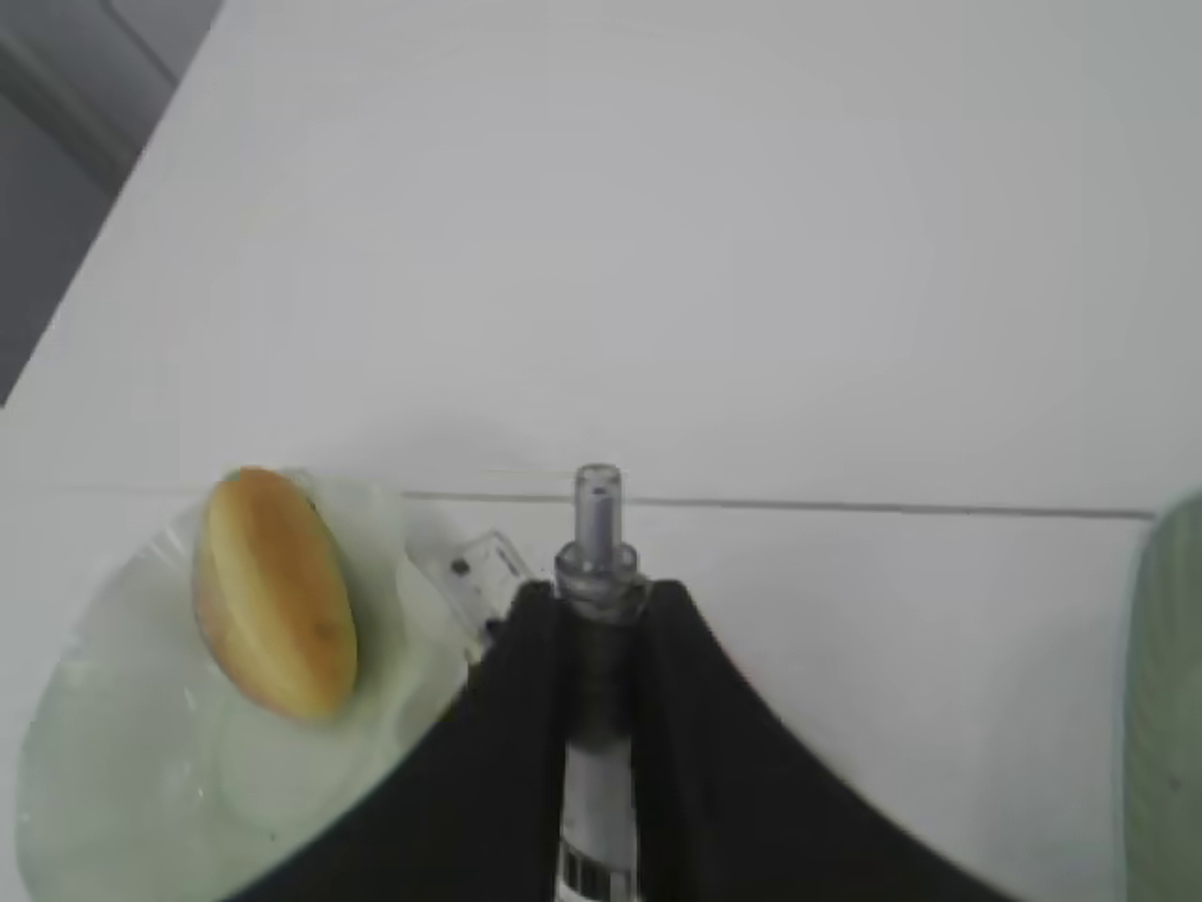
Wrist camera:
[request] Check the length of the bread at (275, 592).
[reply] 11.6 centimeters
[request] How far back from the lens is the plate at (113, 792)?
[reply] 43.1 centimeters
